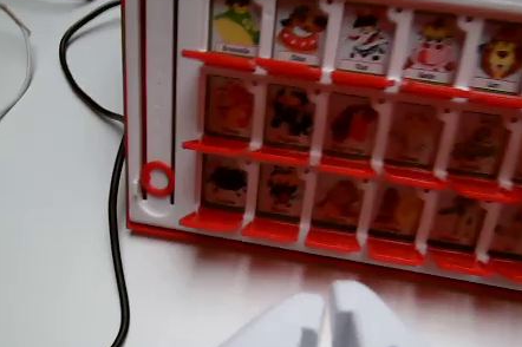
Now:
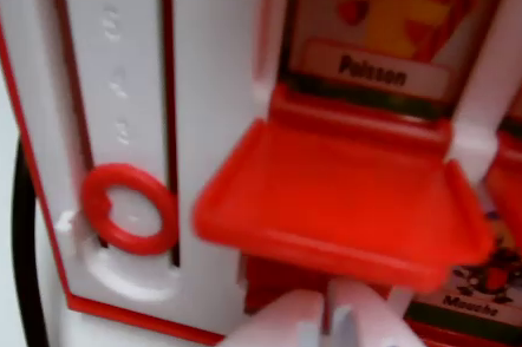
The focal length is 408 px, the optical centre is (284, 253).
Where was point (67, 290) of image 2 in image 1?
[126, 218]
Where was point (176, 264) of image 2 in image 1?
[172, 203]
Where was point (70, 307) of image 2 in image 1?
[127, 227]
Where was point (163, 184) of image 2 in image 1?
[170, 167]
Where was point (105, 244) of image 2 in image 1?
[145, 196]
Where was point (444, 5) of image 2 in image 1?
[245, 114]
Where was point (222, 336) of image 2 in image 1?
[189, 234]
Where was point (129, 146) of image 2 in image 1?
[160, 154]
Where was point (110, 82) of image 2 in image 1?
[157, 134]
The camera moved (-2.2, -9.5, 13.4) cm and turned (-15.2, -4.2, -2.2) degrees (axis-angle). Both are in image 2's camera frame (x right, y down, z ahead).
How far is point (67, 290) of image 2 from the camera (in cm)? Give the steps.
Same point in image 1: (126, 218)
Lens distortion: small
Without the rotation = (126, 218) rotated by (15.2, 4.2, 2.2) degrees = (155, 100)
Parallax in y = 100 - 290 = -190 px
Pixels from centre = 100 - 253 = -153 px
Depth = (focal length × move down - pixels from centre × move ahead) / parallax = (408 × (-9.5) - (-153) × 13.4) / (-190) = (-3876 - (-2050.2)) / (-190) = -1825.8 / (-190) = 9.6 cm
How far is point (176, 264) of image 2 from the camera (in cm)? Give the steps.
Same point in image 1: (172, 203)
Lens distortion: small
Without the rotation = (172, 203) rotated by (15.2, 4.2, 2.2) degrees = (201, 85)
Parallax in y = 85 - 264 = -179 px
Pixels from centre = 85 - 253 = -168 px
Depth = (focal length × move down - pixels from centre × move ahead) / parallax = (408 × (-9.5) - (-168) × 13.4) / (-179) = (-3876 - (-2251.2)) / (-179) = -1624.8 / (-179) = 9.1 cm
